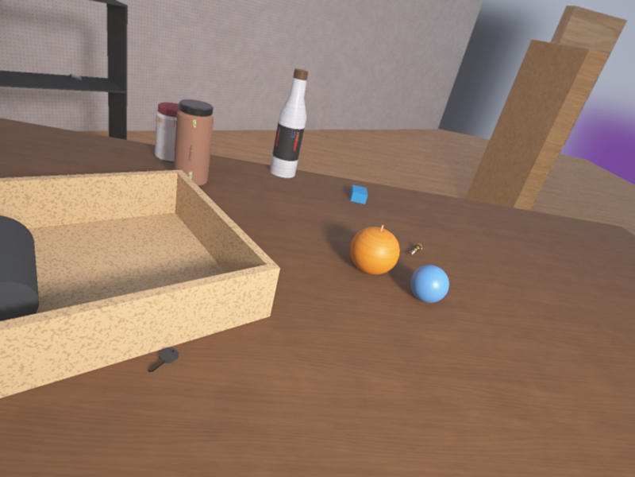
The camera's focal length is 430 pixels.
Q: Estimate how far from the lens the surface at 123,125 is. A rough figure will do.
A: 1621 millimeters.
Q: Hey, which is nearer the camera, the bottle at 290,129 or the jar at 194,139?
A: The jar.
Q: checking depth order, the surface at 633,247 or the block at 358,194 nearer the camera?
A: The block at 358,194.
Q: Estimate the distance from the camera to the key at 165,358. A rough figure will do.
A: 446 millimeters.
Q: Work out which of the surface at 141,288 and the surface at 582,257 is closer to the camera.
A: The surface at 141,288.
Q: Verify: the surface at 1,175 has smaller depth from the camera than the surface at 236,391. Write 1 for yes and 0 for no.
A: 0
